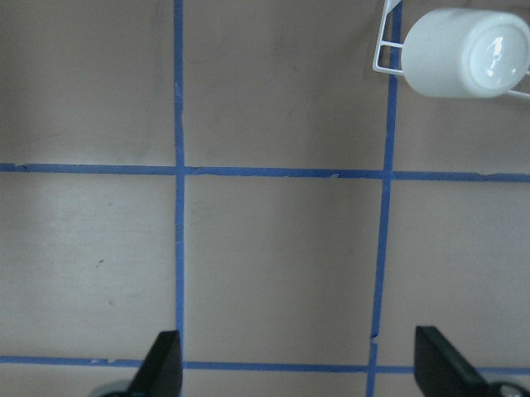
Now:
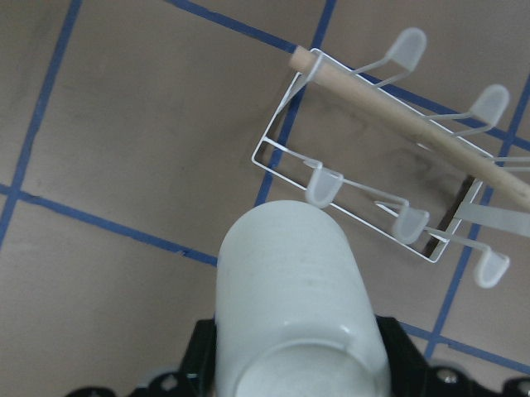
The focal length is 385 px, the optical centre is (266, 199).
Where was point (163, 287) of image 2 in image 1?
[329, 211]
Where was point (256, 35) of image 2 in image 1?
out of view
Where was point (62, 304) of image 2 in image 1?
[248, 253]
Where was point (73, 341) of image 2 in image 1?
[267, 281]
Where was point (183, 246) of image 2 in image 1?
[335, 169]
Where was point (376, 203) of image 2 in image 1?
hidden
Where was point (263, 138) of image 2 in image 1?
[381, 43]
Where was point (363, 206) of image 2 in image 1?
hidden
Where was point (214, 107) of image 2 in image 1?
[326, 33]
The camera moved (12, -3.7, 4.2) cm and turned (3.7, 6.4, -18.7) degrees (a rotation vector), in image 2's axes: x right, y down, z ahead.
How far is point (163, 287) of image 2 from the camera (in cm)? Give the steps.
Same point in image 1: (329, 211)
Lens distortion: small
Corrected for the turn = (329, 211) rotated by (-3.7, -6.4, 18.7) degrees = (275, 248)
Shift in x = 275 - 163 = 112 px
Pixels from centre = 275 - 266 = 9 px
Depth = (focal length * move right - pixels from centre * move ahead) / shift = (385 * 12 - 9 * 4.2) / 112 = (4620 - 37.8) / 112 = 4582.2 / 112 = 40.9 cm
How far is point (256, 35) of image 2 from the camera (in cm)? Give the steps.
Same point in image 1: out of view, so can't triangulate
Estimated depth ≈ 38.8 cm
